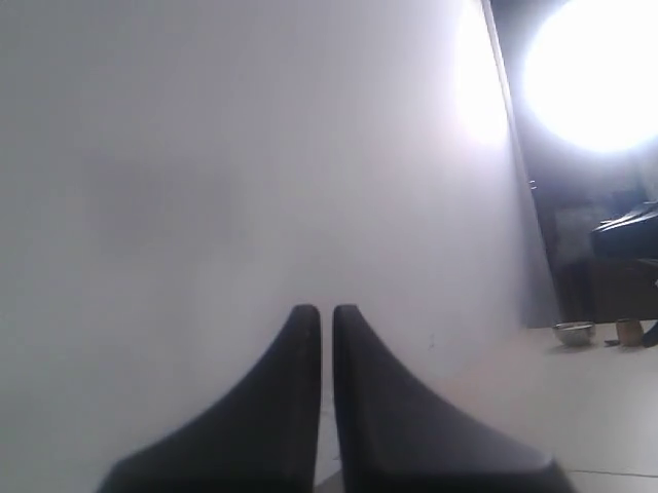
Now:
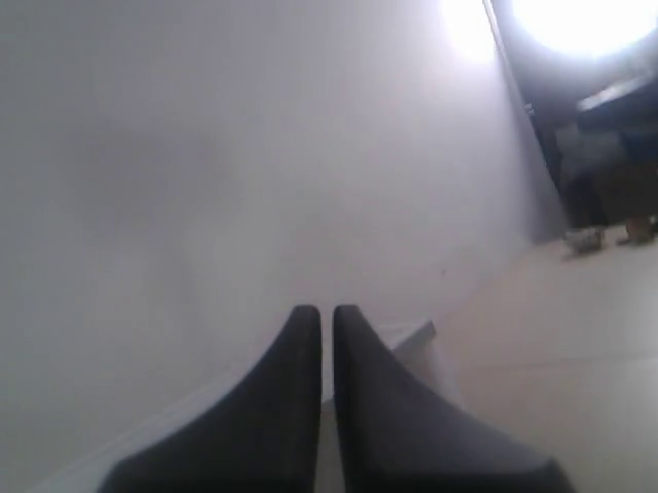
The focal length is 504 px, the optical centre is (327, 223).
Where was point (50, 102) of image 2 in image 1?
[88, 133]
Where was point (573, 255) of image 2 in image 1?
[561, 347]
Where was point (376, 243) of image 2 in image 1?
[371, 308]
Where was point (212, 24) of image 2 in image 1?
[250, 78]
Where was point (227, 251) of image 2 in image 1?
[227, 298]
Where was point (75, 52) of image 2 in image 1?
[119, 90]
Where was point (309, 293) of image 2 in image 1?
hidden
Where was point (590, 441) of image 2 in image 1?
out of view
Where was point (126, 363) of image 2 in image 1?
[111, 400]
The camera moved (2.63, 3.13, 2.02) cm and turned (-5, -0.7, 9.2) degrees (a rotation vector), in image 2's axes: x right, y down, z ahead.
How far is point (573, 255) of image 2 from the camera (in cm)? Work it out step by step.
Same point in image 1: (561, 347)
Lens distortion: small
Without the rotation = (561, 347) rotated by (5, 0.7, -9.2) degrees = (578, 263)
Disparity in y = 263 - 255 = 8 px, too small to triangulate
Depth ≈ 180.5 cm
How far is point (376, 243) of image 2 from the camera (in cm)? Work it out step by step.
Same point in image 1: (371, 308)
Lens distortion: small
Without the rotation = (371, 308) rotated by (5, 0.7, -9.2) degrees = (386, 255)
Disparity in y = 255 - 243 = 12 px
Pixels from centre = 255 - 223 = 32 px
Depth = (focal length × move down - pixels from centre × move ahead) / disparity = (504 × 3.13 - 32 × 2.02) / 12 = (1577.52 - 64.64) / 12 = 1512.88 / 12 = 126.1 cm
